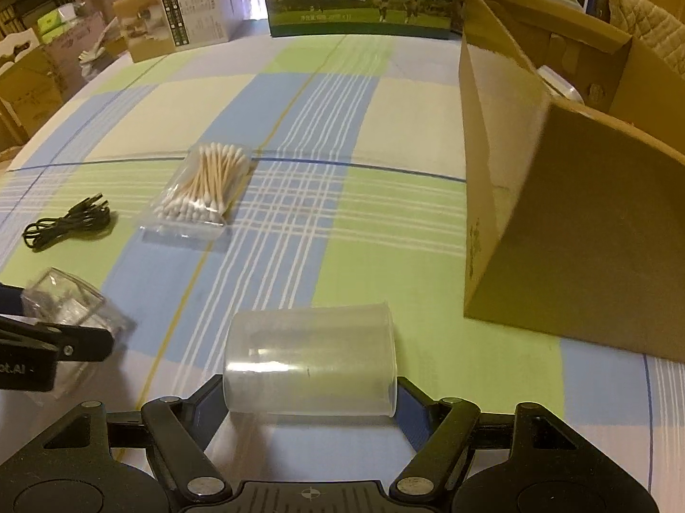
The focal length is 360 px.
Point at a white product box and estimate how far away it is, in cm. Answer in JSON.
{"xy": [172, 19], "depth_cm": 40.6}
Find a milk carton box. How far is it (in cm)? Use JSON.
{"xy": [358, 1], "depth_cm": 37.6}
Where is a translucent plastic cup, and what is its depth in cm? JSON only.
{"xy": [311, 358], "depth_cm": 12.9}
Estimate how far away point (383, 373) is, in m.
0.123
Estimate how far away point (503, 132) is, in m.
0.130
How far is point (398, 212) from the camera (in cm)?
22.8
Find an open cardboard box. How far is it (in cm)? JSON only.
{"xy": [573, 182], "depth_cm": 9.2}
